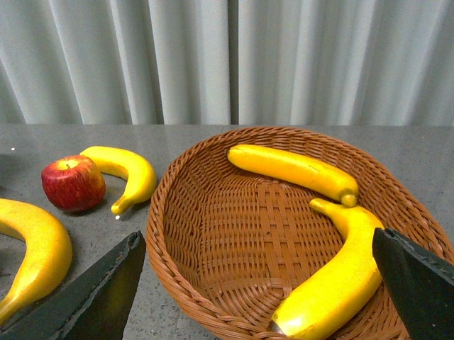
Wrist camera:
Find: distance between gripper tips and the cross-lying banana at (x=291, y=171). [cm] approximately 29.5 cm
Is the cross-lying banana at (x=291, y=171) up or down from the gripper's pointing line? down
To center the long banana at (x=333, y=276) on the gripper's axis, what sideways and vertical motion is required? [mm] right by 77 mm; down by 114 mm
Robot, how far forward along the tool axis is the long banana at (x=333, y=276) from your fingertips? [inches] approximately 3.0 in
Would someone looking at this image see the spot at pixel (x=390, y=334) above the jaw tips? no
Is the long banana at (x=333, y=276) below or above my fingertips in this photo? below
